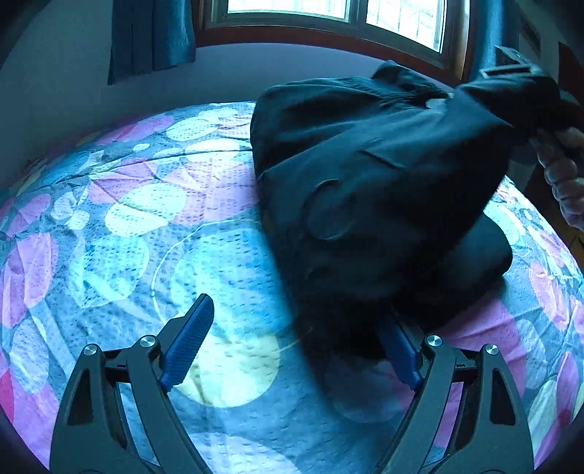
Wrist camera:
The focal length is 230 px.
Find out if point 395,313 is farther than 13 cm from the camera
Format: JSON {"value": false}
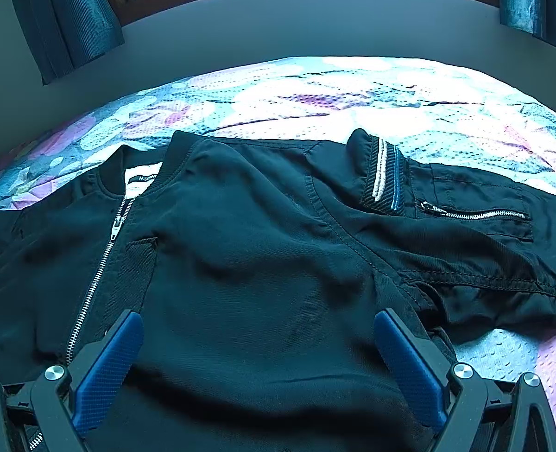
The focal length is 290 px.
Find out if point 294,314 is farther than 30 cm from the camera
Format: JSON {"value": false}
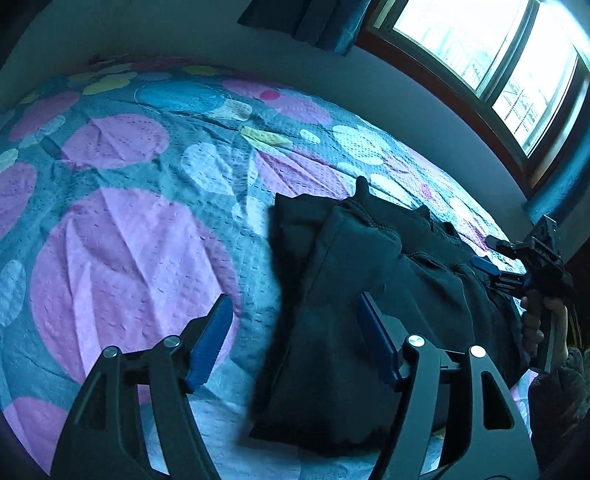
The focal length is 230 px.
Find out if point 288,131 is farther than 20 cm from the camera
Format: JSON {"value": true}
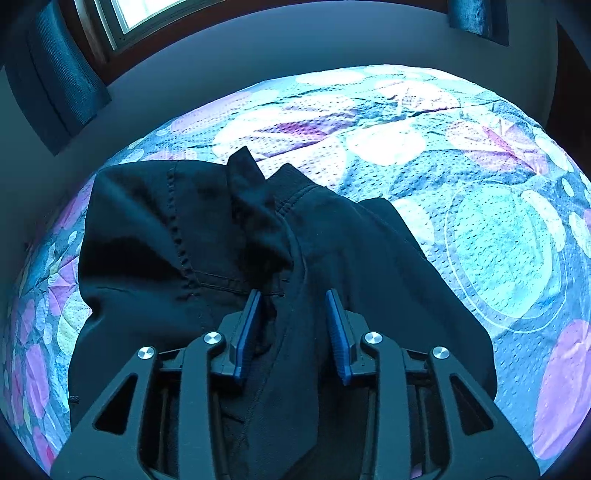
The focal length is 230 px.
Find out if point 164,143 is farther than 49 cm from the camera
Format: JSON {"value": false}
